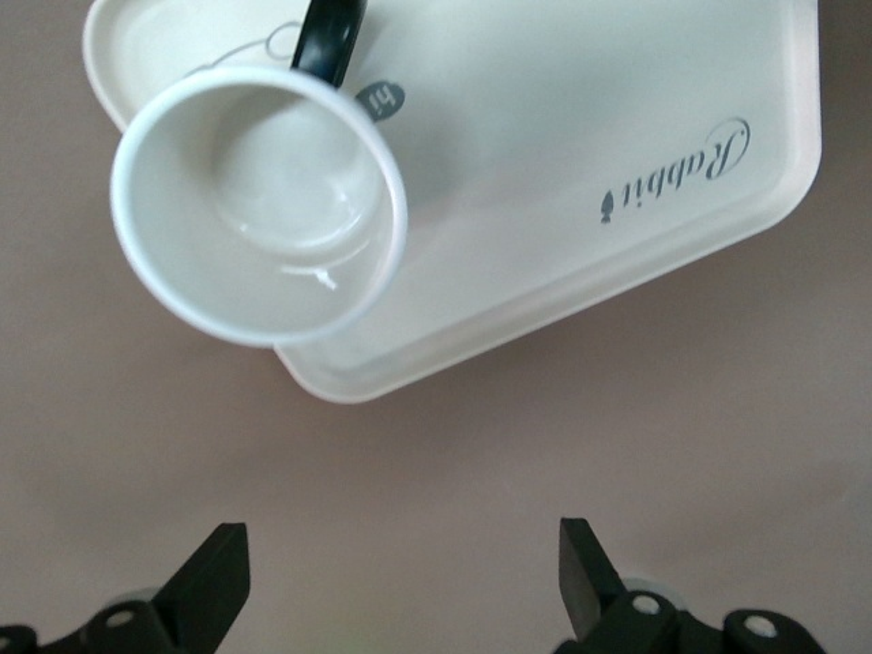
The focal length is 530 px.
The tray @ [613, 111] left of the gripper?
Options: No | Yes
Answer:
No
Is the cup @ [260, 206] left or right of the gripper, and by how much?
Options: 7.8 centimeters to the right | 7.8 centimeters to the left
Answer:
7.8 centimeters to the left
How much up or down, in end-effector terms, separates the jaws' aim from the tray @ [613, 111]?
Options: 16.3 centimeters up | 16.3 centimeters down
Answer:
16.3 centimeters up
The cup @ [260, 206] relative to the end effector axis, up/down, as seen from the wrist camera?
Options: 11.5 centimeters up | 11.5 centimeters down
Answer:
11.5 centimeters up
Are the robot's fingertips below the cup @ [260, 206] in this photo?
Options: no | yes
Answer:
yes
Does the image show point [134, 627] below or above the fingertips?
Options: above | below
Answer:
below
